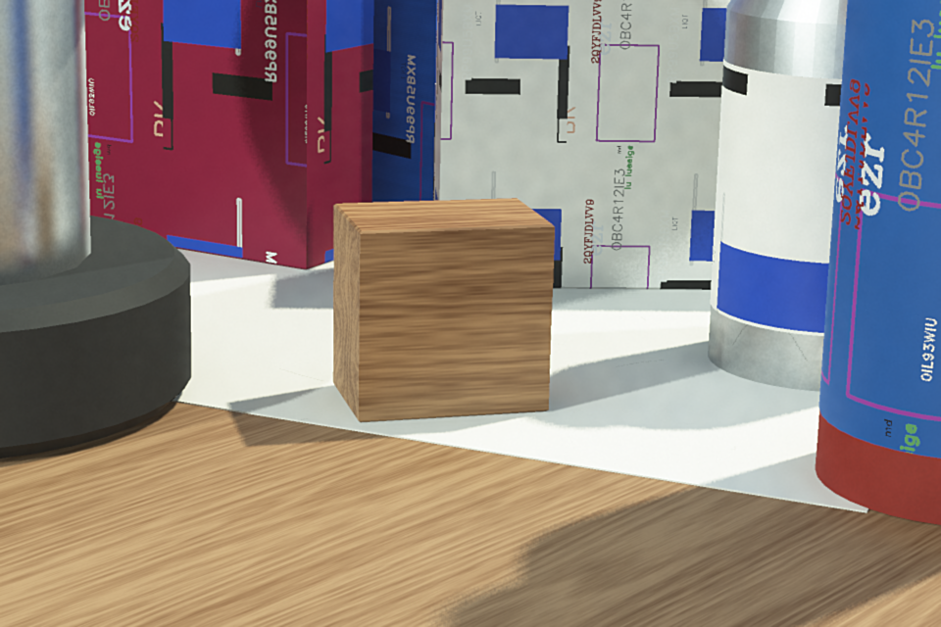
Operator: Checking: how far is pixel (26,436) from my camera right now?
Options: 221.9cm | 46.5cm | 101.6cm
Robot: 46.5cm
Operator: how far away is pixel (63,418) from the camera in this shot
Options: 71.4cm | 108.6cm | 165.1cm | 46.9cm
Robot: 46.9cm
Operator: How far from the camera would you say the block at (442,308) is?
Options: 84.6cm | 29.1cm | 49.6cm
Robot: 49.6cm
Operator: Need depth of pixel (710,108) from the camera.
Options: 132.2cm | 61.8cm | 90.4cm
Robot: 61.8cm
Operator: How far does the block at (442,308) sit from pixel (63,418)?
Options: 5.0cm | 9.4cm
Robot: 9.4cm
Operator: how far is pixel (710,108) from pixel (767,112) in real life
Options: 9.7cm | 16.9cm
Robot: 9.7cm
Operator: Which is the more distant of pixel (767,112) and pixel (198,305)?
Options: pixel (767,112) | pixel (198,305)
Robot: pixel (198,305)
